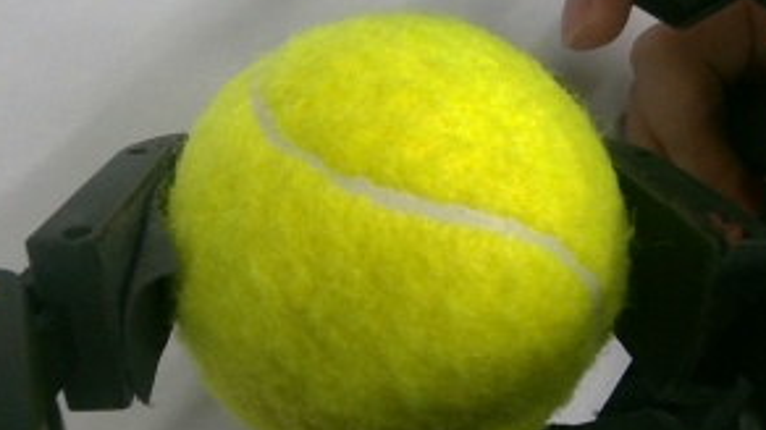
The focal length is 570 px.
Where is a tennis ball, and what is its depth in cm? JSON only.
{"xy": [397, 224], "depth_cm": 5.5}
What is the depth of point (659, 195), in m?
0.068
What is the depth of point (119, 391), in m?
0.065
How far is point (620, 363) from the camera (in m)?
0.183
